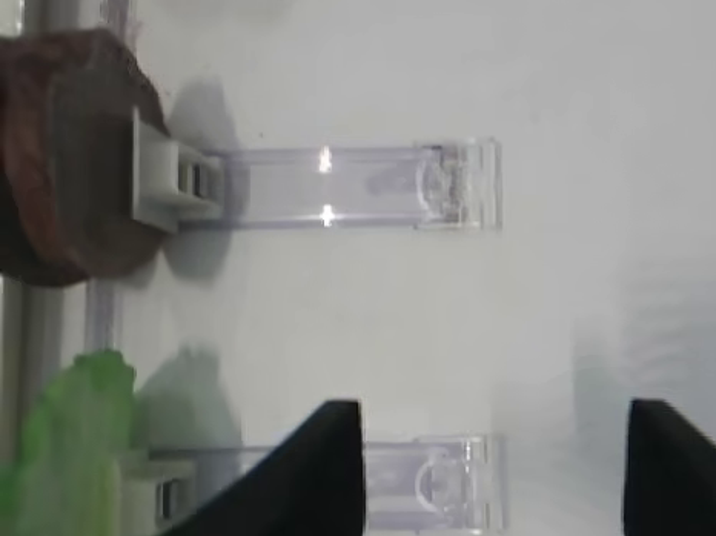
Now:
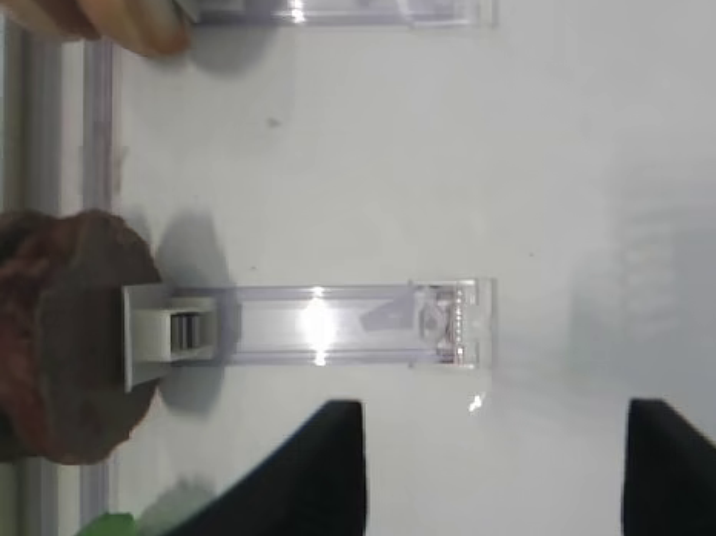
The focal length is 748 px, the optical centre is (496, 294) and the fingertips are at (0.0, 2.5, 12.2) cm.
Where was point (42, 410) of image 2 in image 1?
[48, 194]
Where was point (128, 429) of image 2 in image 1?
[134, 263]
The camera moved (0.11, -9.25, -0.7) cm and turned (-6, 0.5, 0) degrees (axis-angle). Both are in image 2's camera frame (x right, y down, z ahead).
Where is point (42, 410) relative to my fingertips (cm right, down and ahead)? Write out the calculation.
Match in image 1: (48, 194)
Lens distortion: small
With the camera's turn undone = (48, 194) rotated by (6, -0.5, 0) degrees = (30, 112)
Parallax in y = 112 - 410 = -298 px
Pixels from centre = 112 - 294 = -182 px
Depth = (focal length × move down - pixels from centre × move ahead) / parallax = (748 × (-9.25) - (-182) × (-0.7)) / (-298) = (-6919 - 127.4) / (-298) = -7046.4 / (-298) = 23.6 cm
Right of the camera ≈ -14.1 cm
Down from the camera ≈ 3.6 cm
From the fingertips = (right, down, depth) - fingertips = (-14.1, 3.6, 23.6) - (0.0, 2.5, 12.2) = (-14.1, 1.1, 11.4) cm
Between the fingers? no
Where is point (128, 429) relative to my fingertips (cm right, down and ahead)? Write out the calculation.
Match in image 1: (134, 263)
Lens distortion: small
With the camera's turn undone = (134, 263) rotated by (6, -0.5, 0) degrees = (122, 184)
Parallax in y = 184 - 429 = -245 px
Pixels from centre = 184 - 294 = -110 px
Depth = (focal length × move down - pixels from centre × move ahead) / parallax = (748 × (-9.25) - (-110) × (-0.7)) / (-245) = (-6919 - 77) / (-245) = -6996 / (-245) = 28.6 cm
Right of the camera ≈ -13.9 cm
Down from the camera ≈ 5.1 cm
From the fingertips = (right, down, depth) - fingertips = (-13.9, 5.1, 28.6) - (0.0, 2.5, 12.2) = (-13.9, 2.6, 16.4) cm
Between the fingers? no
